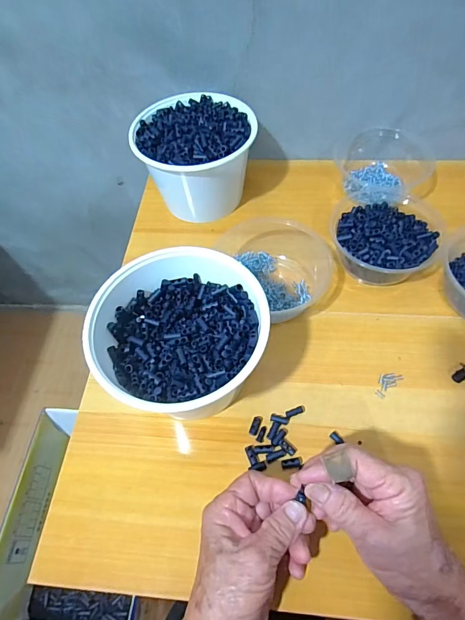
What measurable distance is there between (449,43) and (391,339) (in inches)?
14.86

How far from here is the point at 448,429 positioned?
392 millimetres

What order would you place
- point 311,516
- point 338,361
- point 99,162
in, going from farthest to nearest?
1. point 99,162
2. point 338,361
3. point 311,516

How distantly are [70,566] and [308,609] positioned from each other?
21.5cm

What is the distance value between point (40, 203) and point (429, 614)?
33.51 inches

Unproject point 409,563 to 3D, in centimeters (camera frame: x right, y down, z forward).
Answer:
(12.2, 17.5, 26.2)

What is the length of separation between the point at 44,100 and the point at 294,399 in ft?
1.90

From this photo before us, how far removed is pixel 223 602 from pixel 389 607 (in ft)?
0.51

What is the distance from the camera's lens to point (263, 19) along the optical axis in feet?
1.54

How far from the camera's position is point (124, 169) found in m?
0.68

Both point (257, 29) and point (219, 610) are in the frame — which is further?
point (257, 29)

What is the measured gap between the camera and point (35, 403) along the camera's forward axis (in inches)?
38.23

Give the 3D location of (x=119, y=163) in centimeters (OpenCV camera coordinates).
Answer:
(-19.9, -25.9, 67.1)

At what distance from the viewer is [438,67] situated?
0.50 m

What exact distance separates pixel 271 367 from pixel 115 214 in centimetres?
51.7

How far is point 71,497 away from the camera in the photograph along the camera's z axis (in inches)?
14.88

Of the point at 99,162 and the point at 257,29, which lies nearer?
the point at 257,29

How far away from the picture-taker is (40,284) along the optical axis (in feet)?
3.36

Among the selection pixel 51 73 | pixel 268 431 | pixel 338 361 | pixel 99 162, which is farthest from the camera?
pixel 99 162

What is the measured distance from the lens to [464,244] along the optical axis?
51.5 centimetres

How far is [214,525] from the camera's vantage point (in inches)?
11.75

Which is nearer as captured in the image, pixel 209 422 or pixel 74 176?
pixel 209 422

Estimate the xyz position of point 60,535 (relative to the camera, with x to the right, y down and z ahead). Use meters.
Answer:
(-0.163, 0.214, 0.360)
